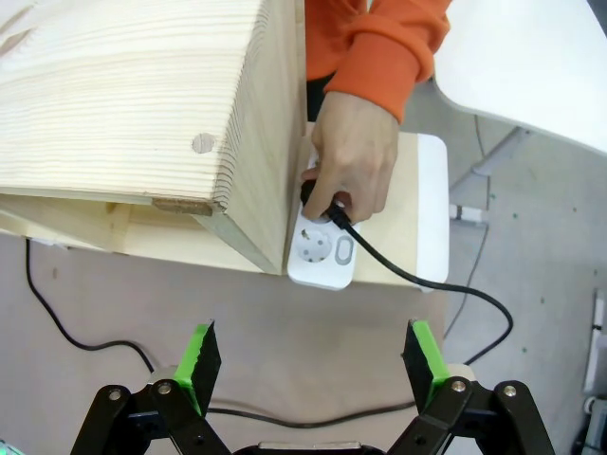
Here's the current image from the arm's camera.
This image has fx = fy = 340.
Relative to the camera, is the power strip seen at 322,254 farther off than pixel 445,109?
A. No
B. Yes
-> A
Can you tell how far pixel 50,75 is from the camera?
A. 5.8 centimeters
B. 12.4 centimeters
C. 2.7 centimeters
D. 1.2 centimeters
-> B
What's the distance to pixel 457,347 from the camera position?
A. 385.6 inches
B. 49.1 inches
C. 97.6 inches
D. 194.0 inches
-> B
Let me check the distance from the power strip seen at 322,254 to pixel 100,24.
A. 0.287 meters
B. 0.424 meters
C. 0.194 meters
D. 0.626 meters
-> A
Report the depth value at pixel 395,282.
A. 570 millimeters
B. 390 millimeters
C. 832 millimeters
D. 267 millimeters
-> B
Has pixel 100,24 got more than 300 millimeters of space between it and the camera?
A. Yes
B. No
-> B
